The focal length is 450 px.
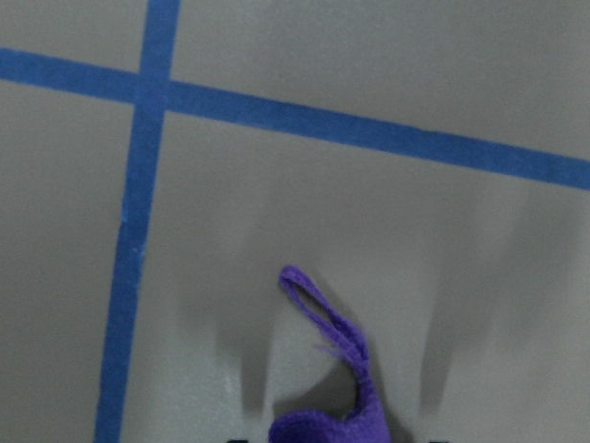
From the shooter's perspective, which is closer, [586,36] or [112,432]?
[586,36]

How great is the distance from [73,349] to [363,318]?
10.6cm

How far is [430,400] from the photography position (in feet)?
0.552

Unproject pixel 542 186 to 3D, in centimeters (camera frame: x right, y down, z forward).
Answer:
(8.6, -1.2, 15.4)

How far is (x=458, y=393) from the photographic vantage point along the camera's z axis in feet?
0.551

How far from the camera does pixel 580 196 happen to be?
155 mm

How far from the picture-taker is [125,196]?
0.152 meters

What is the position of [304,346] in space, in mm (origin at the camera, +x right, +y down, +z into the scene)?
(3, 46, 164)

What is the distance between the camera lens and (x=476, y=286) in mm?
160

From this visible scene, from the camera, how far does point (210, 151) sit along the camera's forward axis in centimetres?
15.0

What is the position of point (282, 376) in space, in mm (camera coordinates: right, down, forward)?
(-4, 58, 166)

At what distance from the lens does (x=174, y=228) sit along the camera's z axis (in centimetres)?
15.5

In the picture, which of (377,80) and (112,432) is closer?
(377,80)

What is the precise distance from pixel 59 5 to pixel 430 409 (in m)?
0.190

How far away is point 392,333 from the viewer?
6.42 inches

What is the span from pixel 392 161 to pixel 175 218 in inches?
3.03

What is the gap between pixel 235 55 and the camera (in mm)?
144

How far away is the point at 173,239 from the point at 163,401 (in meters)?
0.062

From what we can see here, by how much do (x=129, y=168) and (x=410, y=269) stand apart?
0.103 m

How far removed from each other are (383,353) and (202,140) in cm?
10.0
